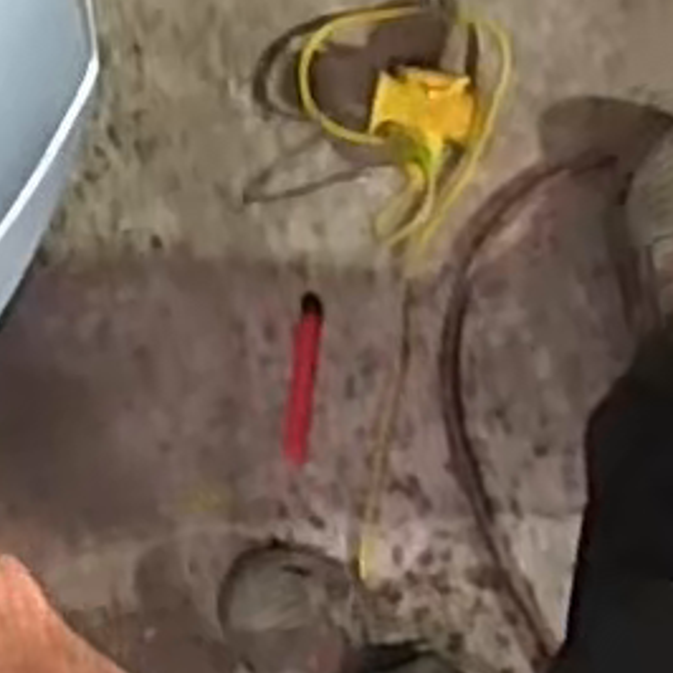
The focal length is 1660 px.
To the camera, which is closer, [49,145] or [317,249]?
[49,145]

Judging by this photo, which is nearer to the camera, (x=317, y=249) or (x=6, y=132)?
(x=6, y=132)

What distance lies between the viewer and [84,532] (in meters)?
1.336

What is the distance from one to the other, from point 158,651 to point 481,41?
0.549 metres

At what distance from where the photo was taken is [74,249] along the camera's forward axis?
4.299 ft

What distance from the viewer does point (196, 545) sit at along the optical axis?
1341mm

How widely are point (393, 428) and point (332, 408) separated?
0.051 metres

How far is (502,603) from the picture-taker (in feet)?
4.415

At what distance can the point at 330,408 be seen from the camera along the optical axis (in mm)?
1327

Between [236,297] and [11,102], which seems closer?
[11,102]

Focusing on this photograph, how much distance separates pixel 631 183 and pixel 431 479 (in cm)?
28.3

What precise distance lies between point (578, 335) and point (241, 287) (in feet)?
0.863

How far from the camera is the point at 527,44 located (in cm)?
127.6

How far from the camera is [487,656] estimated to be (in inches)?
53.64

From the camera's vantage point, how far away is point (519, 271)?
1.296 meters

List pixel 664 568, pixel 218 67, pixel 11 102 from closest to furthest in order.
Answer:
pixel 11 102 < pixel 664 568 < pixel 218 67

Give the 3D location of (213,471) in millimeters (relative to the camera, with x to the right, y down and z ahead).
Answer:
(-100, 110, 1354)

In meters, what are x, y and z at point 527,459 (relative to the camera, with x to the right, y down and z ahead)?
(0.149, 0.096, 1.320)

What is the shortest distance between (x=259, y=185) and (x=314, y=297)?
0.098 metres

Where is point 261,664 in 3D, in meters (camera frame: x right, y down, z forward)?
(-0.060, 0.261, 1.334)

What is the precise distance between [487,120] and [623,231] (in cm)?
13.3

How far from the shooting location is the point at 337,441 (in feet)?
4.367

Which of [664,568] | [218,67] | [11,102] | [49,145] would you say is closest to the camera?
[11,102]
